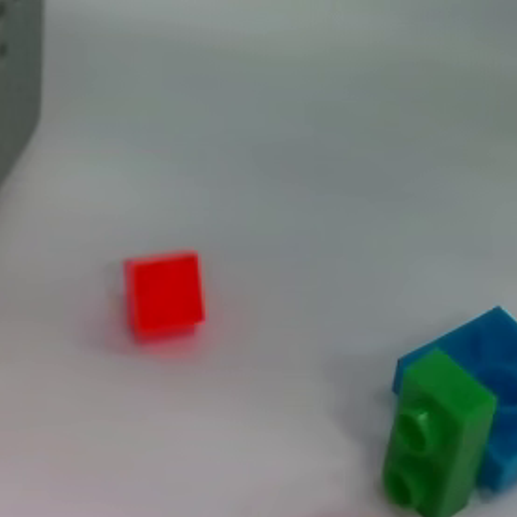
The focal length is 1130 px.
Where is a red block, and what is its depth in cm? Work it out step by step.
Location: (165, 305)
Edge pixels: (159, 257), (169, 334)
Span in pixels = √((169 − 159)² + (334 − 257)²) = 78 px
Real span ≈ 1.8 cm
Distance from the camera = focal length × real span / span in pixels = 1130 × 1.8 / 78 = 26.1 cm
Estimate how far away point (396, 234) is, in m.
0.295
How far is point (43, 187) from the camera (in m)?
0.297
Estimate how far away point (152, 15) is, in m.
0.377
